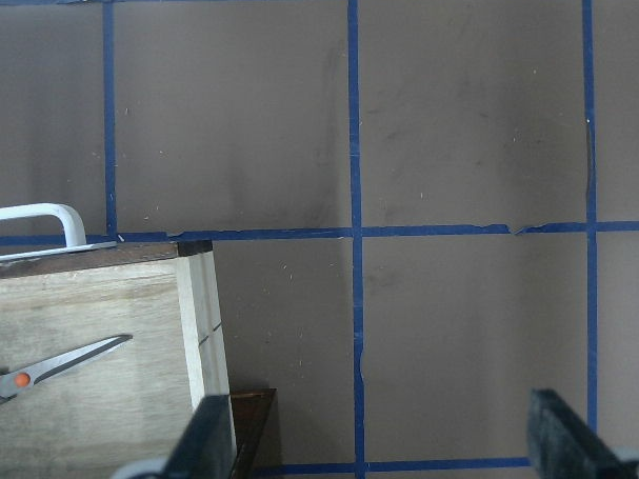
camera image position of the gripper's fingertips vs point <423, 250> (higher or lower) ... Lower.
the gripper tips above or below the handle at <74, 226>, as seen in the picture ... Below.
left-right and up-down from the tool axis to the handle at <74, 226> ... 8.1 inches to the left, then 1.5 inches up.
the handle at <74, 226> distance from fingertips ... 11.4 inches.
